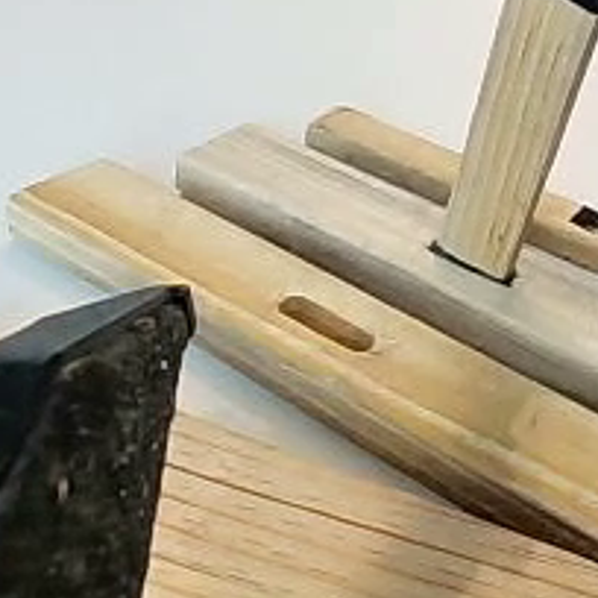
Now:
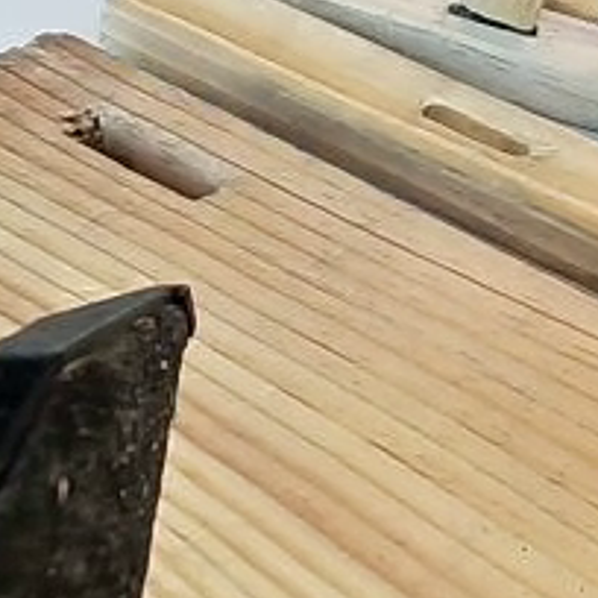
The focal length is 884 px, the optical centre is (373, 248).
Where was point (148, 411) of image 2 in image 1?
on the gripper
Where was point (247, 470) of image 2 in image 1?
out of view
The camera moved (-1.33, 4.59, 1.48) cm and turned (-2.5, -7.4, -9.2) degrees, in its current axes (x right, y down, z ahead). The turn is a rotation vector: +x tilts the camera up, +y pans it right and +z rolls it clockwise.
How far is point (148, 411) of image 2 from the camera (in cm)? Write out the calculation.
In image 1: it moves with the camera, so can't triangulate
Estimated depth ≈ 8.8 cm
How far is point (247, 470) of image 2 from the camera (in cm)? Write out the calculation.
In image 1: out of view, so can't triangulate
Estimated depth ≈ 14.4 cm
